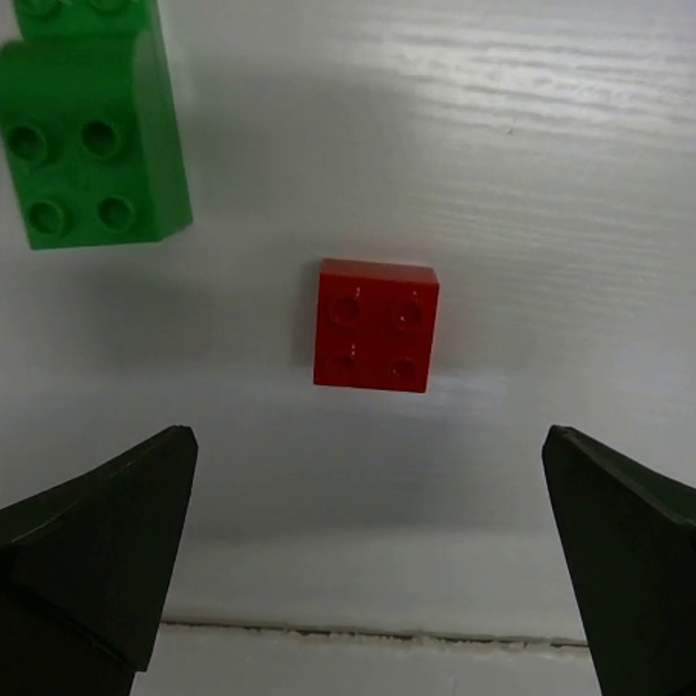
Q1. If someone pokes the right side of the red square brick at 375,326 from the camera's perspective, does it slide closer or farther with respect to the green brick at 91,138?
A1. Closer.

Q2. For someone standing across from the camera and looking straight back at it, is the green brick at 91,138 to the left or right of the red square brick at 375,326?
A2. Right.

